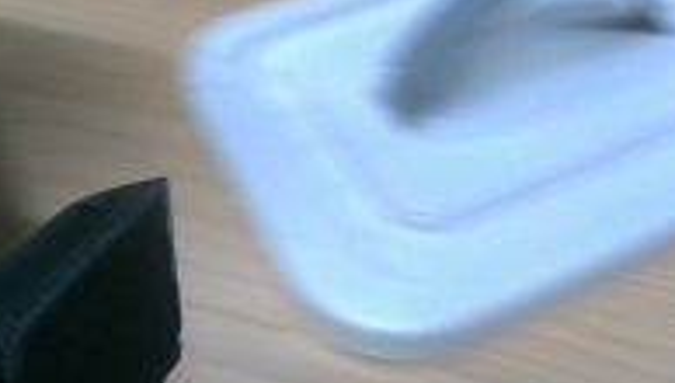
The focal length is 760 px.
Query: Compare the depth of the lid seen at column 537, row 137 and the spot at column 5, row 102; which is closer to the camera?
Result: the lid seen at column 537, row 137
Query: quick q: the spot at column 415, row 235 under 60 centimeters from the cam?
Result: yes
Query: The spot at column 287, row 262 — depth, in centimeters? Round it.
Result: about 23 centimeters
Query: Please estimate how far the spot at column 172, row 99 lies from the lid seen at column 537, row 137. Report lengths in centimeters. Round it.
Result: about 14 centimeters
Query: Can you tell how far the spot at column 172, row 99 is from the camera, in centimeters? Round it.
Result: about 29 centimeters
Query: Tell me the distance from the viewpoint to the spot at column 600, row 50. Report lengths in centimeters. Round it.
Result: about 29 centimeters
